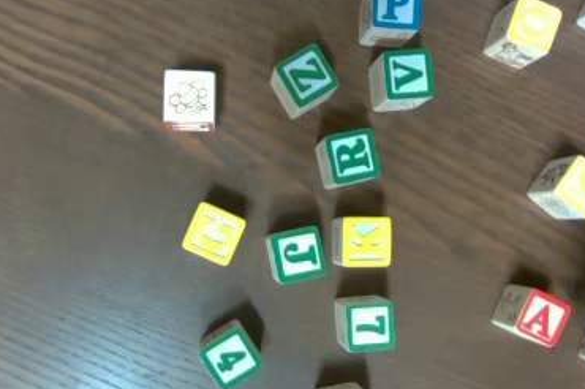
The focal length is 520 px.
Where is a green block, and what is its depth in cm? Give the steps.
Pixel: (296, 250)
Endpoints: (271, 261), (323, 250)
Size in the image = √((323 - 271)² + (261 - 250)²) = 53 px
True size ≈ 3.2 cm
Distance = focal length · true size / size in the image = 520 · 3.2 / 53 = 31.4 cm
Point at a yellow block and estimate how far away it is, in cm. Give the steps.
Pixel: (211, 237)
Endpoints: (190, 224), (238, 244)
Size in the image = √((238 - 190)² + (244 - 224)²) = 52 px
True size ≈ 3.1 cm
Distance = focal length · true size / size in the image = 520 · 3.1 / 52 = 31.0 cm
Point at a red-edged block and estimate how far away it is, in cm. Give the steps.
Pixel: (530, 312)
Endpoints: (522, 335), (541, 292)
Size in the image = √((541 - 522)² + (335 - 292)²) = 47 px
True size ≈ 3.0 cm
Distance = focal length · true size / size in the image = 520 · 3.0 / 47 = 33.2 cm
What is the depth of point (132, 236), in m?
0.332
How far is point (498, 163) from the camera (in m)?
0.348
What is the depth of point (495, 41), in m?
0.330
